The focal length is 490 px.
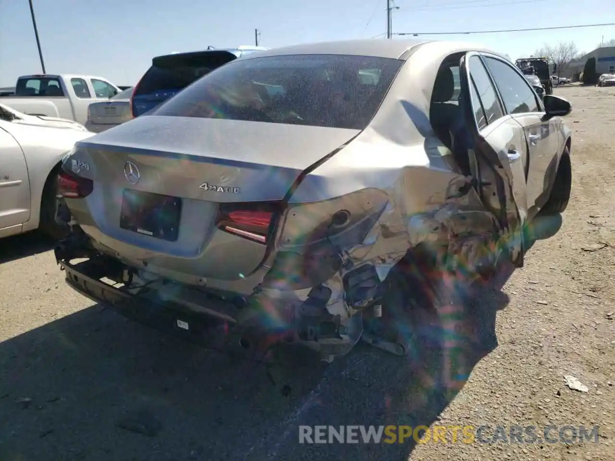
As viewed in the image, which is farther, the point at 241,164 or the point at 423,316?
the point at 423,316

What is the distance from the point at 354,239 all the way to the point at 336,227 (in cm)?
10

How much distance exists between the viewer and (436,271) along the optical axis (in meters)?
2.87

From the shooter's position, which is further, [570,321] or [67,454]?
[570,321]

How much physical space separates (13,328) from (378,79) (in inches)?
110

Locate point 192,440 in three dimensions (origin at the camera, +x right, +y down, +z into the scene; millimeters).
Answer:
(-526, 966, 2258)

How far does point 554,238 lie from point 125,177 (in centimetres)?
416

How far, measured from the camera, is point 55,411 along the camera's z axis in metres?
2.42

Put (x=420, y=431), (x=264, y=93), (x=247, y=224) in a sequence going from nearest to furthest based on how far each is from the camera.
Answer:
(x=247, y=224) < (x=420, y=431) < (x=264, y=93)

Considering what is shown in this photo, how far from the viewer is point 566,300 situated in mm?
3555

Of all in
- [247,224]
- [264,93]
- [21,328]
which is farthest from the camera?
[21,328]

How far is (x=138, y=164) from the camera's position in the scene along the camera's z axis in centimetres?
224

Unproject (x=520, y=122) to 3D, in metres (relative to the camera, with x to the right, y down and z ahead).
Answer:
(1.59, -0.81, 3.67)

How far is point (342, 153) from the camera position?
2.07m

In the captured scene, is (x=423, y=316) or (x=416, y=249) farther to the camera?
(x=423, y=316)

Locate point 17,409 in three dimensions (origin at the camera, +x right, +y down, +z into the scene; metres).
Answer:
(-1.44, 0.89, 2.43)

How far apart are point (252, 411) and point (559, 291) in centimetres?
255

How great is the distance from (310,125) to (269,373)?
4.12 ft

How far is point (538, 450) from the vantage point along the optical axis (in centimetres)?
219

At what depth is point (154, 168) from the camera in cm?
218

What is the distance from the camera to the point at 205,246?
2.05 meters

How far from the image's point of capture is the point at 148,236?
7.35 ft

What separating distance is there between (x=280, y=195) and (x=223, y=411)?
1.22 metres
